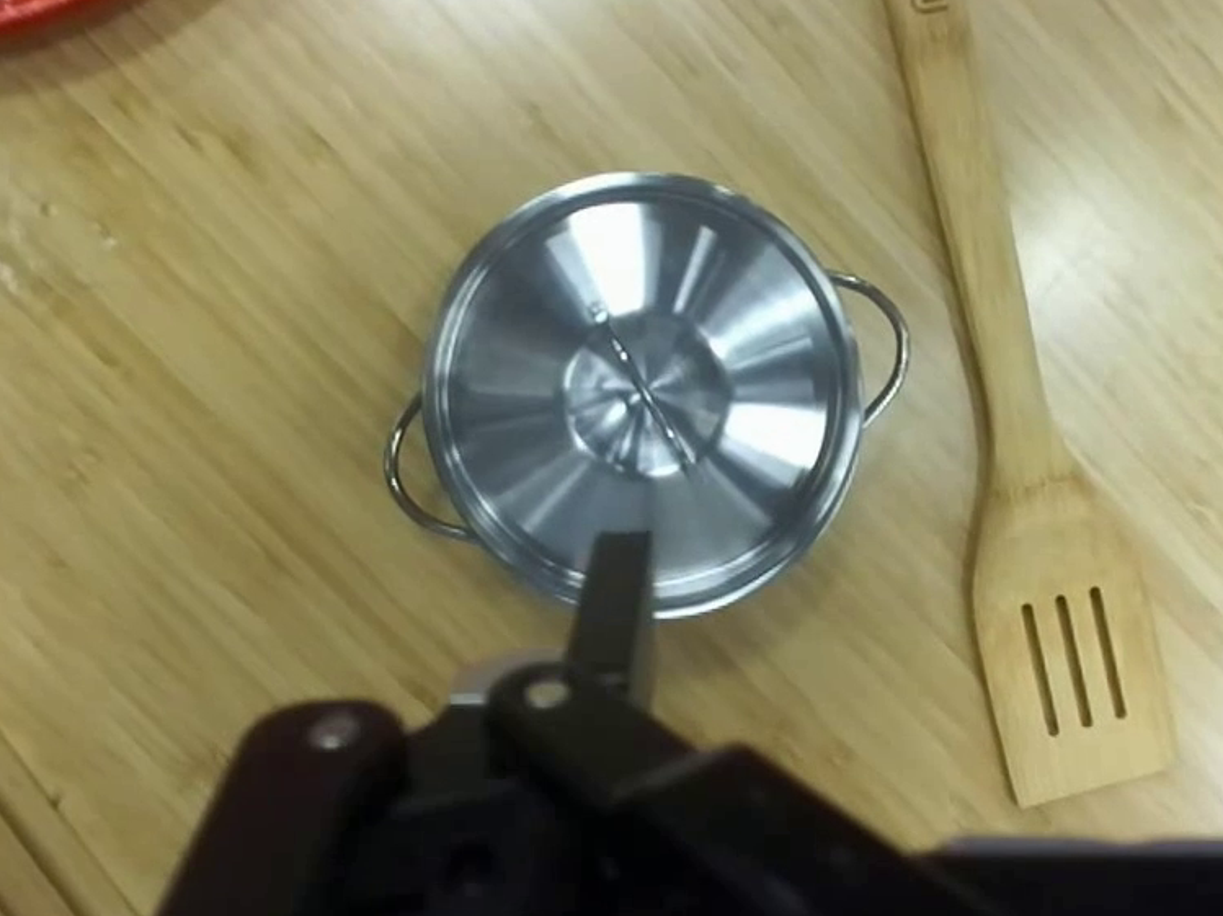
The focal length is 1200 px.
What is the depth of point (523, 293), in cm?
32.3
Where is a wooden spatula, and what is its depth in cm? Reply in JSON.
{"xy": [1065, 632], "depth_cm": 40.0}
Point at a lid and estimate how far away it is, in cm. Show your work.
Location: (644, 350)
Edge pixels: (432, 353), (859, 430)
Apparent size = sqrt((859 - 432)**2 + (430 - 353)**2) = 434 px
True size ~ 11.8 cm
Distance from the camera = focal length * true size / apparent size = 1200 * 11.8 / 434 = 32.6 cm
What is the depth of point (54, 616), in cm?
38.0
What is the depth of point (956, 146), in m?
0.38
